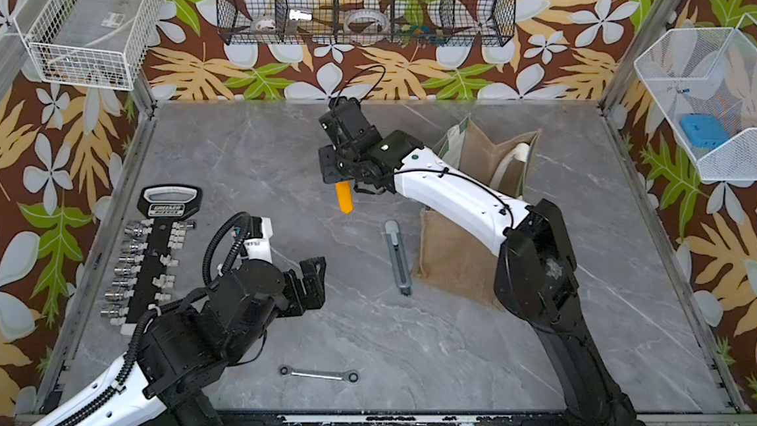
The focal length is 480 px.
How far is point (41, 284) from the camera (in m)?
0.846
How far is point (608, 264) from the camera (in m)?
0.954
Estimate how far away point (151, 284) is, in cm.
90.1
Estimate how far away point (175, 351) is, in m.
0.512
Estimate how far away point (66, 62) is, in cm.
77.8
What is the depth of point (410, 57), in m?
1.168
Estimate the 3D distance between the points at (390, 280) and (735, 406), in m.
0.629
